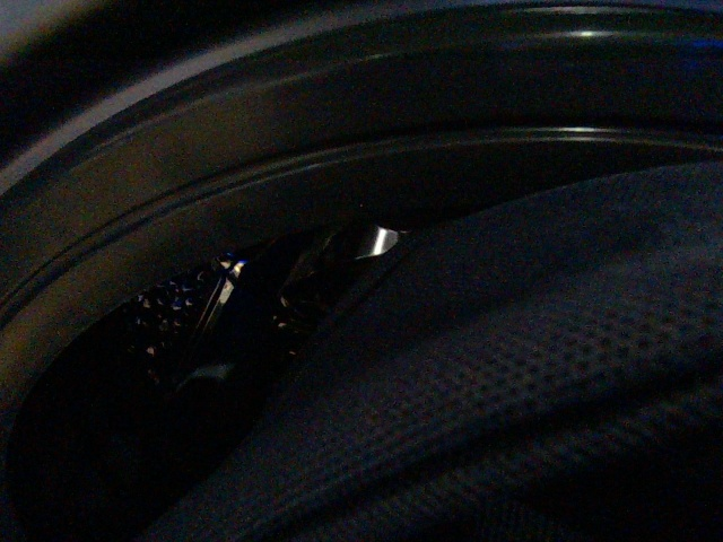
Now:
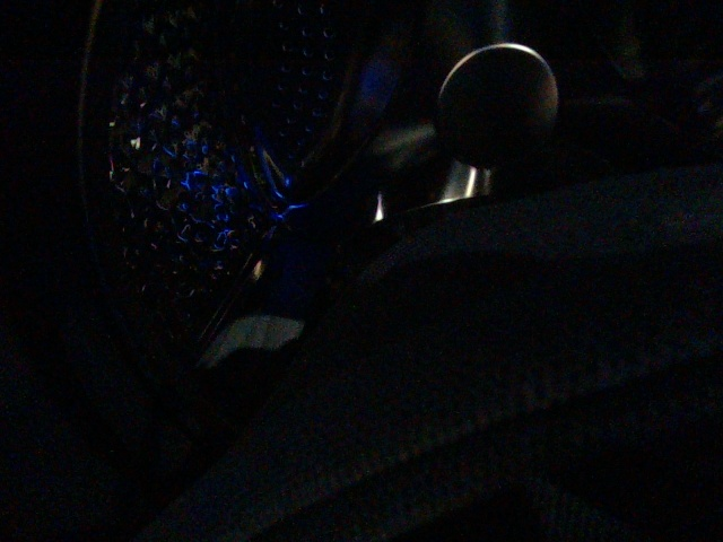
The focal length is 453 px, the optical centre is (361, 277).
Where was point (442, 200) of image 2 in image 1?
[359, 254]
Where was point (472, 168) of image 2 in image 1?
[382, 230]
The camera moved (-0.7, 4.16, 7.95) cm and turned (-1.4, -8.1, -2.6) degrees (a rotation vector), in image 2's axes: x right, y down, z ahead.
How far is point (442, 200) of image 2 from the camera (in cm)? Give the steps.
Match in image 1: (359, 254)
Lens distortion: small
With the camera's turn undone = (359, 254) rotated by (1.4, 8.1, 2.6) degrees = (425, 244)
Disparity in y = 244 − 200 = 44 px
Pixels from centre = 244 − 277 = -33 px
Depth = (focal length × move down − pixels from centre × move ahead) ÷ disparity = (453 × 4.16 − (-33) × 7.95) ÷ 44 = (1884.48 − (-262.35)) ÷ 44 = 2146.83 ÷ 44 = 48.8 cm
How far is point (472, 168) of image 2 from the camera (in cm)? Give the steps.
Match in image 1: (382, 230)
Lens distortion: small
With the camera's turn undone = (382, 230) rotated by (1.4, 8.1, 2.6) degrees = (450, 220)
Disparity in y = 220 − 168 = 52 px
Pixels from centre = 220 − 277 = -57 px
Depth = (focal length × move down − pixels from centre × move ahead) ÷ disparity = (453 × 4.16 − (-57) × 7.95) ÷ 52 = (1884.48 − (-453.15)) ÷ 52 = 2337.63 ÷ 52 = 45.0 cm
